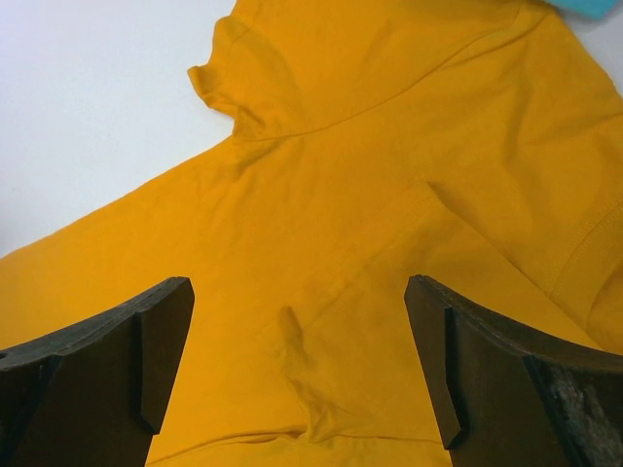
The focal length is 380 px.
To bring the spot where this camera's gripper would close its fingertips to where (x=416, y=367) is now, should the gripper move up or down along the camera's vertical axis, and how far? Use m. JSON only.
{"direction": "down", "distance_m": 0.063}

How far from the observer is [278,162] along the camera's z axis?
0.902 ft

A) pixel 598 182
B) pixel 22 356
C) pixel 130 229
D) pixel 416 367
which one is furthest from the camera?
pixel 130 229

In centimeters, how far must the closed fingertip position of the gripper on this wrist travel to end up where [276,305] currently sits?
13.2

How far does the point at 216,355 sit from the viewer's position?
29.5 cm

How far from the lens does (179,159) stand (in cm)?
31.0

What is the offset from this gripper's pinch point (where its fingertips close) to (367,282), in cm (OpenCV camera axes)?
(4.1, 1.1, 9.9)

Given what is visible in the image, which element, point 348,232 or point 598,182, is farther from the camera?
point 348,232

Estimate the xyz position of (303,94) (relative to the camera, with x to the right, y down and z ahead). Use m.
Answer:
(-0.008, -0.098, 0.267)

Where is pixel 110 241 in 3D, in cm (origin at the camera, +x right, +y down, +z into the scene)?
(-18.1, 0.6, 33.7)

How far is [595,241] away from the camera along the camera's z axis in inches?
7.96

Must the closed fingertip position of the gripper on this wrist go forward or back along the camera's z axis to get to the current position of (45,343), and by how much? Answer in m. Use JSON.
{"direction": "back", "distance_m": 0.066}

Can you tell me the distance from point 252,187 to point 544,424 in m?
0.246

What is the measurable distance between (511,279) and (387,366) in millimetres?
92

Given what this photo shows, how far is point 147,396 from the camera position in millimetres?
108

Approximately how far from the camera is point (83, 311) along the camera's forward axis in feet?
1.152

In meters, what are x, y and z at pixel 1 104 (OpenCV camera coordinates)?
(-0.332, -0.139, 0.401)

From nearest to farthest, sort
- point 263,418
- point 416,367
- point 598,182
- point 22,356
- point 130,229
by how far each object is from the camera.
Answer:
point 22,356, point 598,182, point 416,367, point 263,418, point 130,229

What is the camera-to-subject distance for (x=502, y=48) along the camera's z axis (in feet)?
0.717

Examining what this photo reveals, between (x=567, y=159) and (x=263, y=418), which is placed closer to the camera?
(x=567, y=159)

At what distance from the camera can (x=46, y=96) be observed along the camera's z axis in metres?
0.373

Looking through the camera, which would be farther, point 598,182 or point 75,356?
point 598,182

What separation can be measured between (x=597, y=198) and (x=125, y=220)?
342mm

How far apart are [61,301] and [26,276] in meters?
0.058

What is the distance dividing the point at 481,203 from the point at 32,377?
0.723 ft

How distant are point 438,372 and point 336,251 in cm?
14.8

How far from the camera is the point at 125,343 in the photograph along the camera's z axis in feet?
0.314
